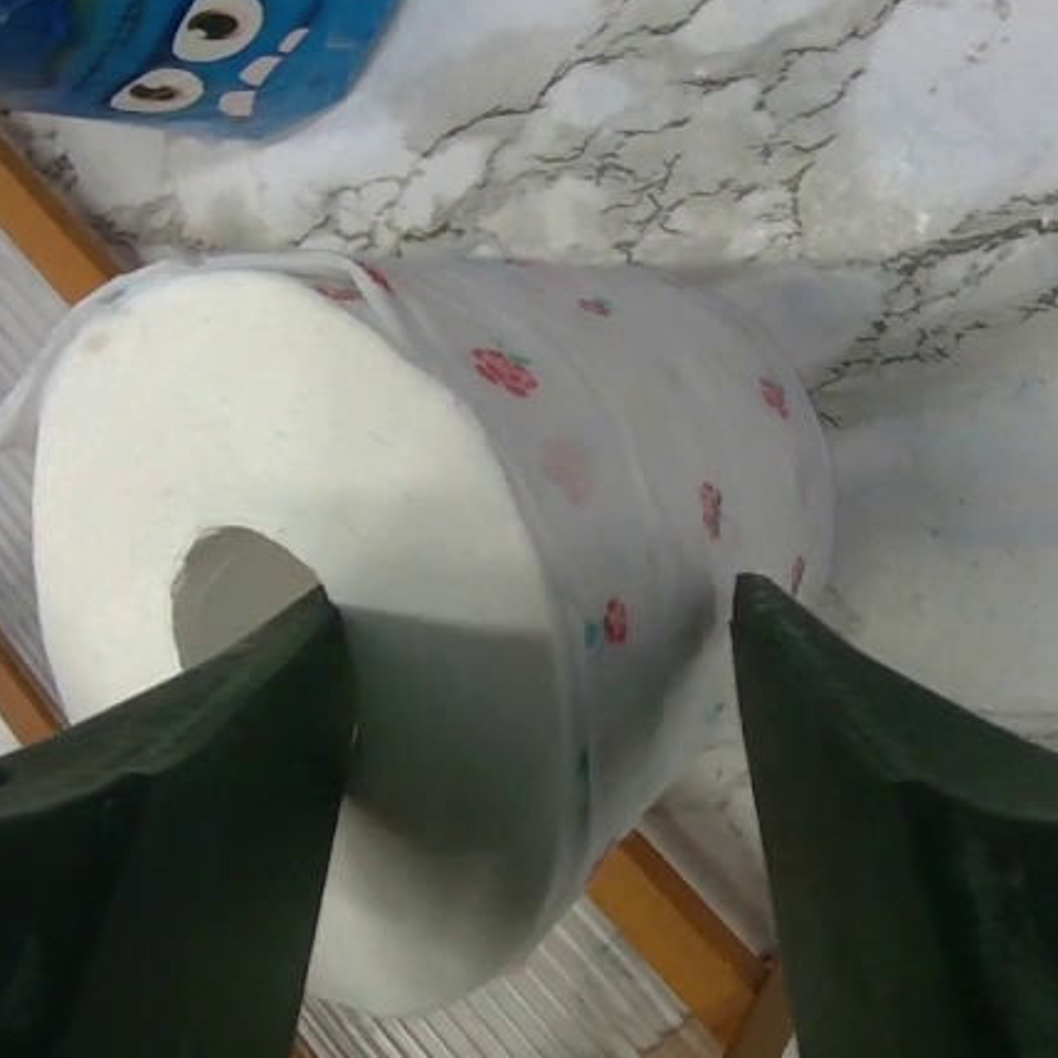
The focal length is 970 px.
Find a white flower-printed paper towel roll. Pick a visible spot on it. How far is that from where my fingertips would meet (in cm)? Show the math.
Where the fingertips would meet: pixel (551, 599), depth ≈ 14.9 cm
White flower-printed paper towel roll: pixel (526, 467), depth ≈ 11.7 cm
Ahead = object depth - fingertip depth = 11.7 - 14.9 = -3.2 cm
Right of the fingertips ≈ -0.2 cm
Down from the fingertips ≈ -2.0 cm
Total distance = √(ahead² + right² + down²) = √((-3.2)² + (-0.2)² + (-2.0)²) = 3.8 cm
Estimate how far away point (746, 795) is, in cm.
23.5
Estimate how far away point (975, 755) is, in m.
0.078
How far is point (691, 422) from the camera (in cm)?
15.6
